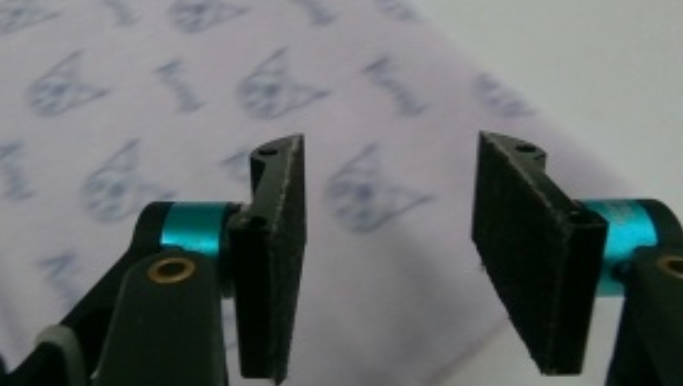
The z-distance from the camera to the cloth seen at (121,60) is 21cm.
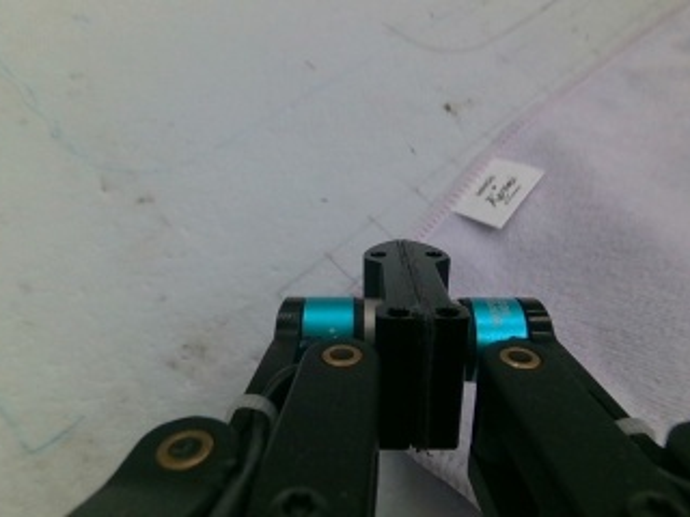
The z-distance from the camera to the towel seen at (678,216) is 16cm.
